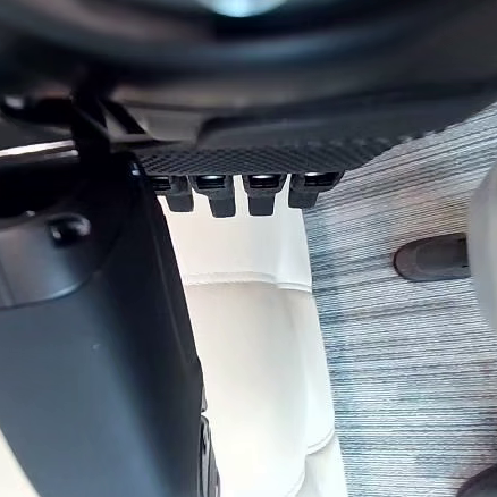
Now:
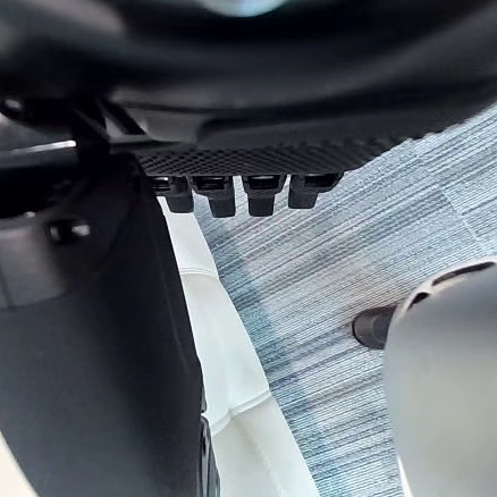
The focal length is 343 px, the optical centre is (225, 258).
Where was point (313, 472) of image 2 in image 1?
[327, 377]
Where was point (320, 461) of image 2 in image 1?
[337, 369]
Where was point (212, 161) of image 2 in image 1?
on the gripper
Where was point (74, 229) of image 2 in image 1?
on the gripper
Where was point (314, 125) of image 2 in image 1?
on the gripper
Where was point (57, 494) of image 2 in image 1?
on the gripper
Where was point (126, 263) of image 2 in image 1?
on the gripper
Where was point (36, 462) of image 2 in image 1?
on the gripper
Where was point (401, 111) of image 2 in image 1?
on the gripper
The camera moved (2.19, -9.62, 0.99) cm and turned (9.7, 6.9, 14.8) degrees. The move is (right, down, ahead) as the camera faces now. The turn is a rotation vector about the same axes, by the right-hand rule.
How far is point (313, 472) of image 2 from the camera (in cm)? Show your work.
Same point in image 1: (327, 377)
Lens distortion: small
With the camera's turn undone = (327, 377) rotated by (-9.7, -6.9, -14.8) degrees = (324, 414)
Disparity in y = 414 - 472 = -58 px
Pixels from centre = 414 - 258 = 156 px
Depth = (focal length * move down - pixels from centre * move ahead) / disparity = (343 * (-9.62) - 156 * 0.99) / (-58) = (-3299.66 - 154.44) / (-58) = -3454.1 / (-58) = 59.6 cm
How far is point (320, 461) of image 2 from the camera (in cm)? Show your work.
Same point in image 1: (337, 369)
Lens distortion: small
With the camera's turn undone = (337, 369) rotated by (-9.7, -6.9, -14.8) degrees = (331, 402)
Disparity in y = 402 - 461 = -59 px
Pixels from centre = 402 - 258 = 144 px
Depth = (focal length * move down - pixels from centre * move ahead) / disparity = (343 * (-9.62) - 144 * 0.99) / (-59) = (-3299.66 - 142.56) / (-59) = -3442.22 / (-59) = 58.3 cm
